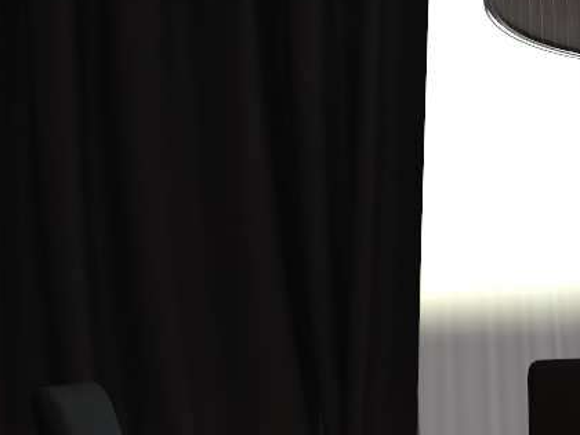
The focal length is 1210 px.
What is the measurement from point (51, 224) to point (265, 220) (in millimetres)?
615

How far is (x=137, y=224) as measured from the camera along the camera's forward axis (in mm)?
3796

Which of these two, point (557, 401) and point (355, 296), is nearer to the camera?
point (557, 401)

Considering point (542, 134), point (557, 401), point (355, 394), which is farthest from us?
point (542, 134)

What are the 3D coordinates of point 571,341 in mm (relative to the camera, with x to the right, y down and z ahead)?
(956, 423, 4087)

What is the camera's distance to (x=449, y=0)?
166 inches

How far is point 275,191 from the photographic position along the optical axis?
3.94m

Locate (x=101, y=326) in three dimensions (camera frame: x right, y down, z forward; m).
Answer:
(-0.56, 0.33, 3.83)

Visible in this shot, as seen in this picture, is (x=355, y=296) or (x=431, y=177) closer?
(x=355, y=296)

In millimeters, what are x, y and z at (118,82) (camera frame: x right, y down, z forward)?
(-495, -396, 3846)

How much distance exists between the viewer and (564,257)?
411 cm

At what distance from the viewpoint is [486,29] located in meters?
4.21

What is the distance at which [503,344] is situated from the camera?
409 cm

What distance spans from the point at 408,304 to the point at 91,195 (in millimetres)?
1014

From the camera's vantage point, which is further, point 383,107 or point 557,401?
point 383,107

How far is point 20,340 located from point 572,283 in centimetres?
177

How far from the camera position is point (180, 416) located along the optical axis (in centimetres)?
374

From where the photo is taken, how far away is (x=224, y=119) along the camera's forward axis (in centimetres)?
388

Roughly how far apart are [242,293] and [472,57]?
1118 millimetres

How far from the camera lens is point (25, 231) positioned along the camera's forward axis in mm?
3836

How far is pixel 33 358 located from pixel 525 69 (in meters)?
1.85

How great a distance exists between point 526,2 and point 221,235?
2445mm

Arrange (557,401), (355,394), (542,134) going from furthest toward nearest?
(542,134) > (355,394) > (557,401)
